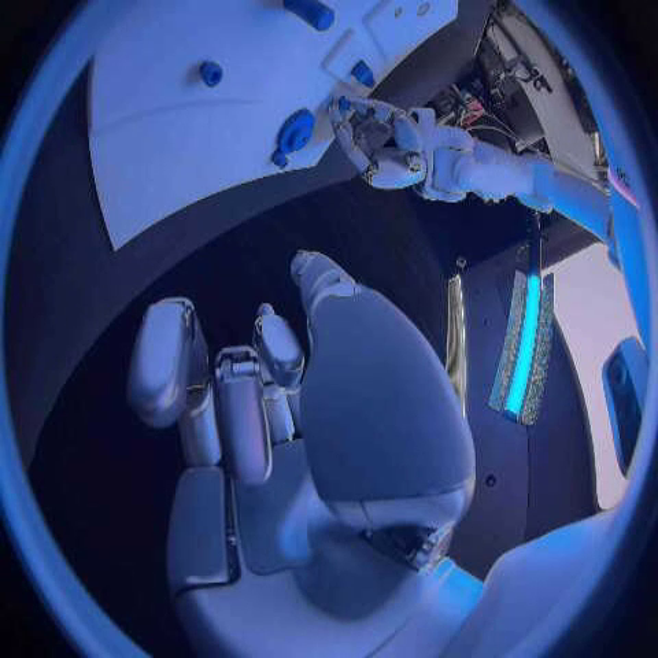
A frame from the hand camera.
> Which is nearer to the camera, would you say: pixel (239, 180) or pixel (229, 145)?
Pixel (229, 145), it seems.
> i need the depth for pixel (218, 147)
It's roughly 14.0 centimetres from the lens.
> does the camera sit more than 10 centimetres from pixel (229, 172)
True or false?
True
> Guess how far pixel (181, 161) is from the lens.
Close to 11.5 centimetres.
